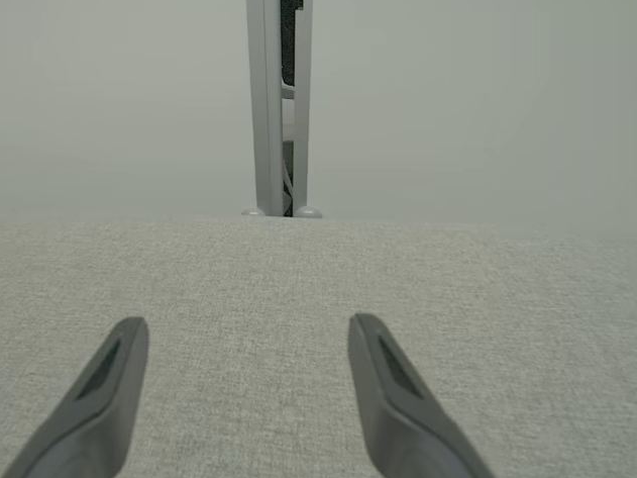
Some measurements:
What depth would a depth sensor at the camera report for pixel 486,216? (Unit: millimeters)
656 mm.
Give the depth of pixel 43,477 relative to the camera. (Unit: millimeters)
Depth: 59 mm.
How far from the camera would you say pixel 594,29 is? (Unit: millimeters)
The depth is 557 mm.
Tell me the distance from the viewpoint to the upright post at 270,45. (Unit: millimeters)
569 mm.
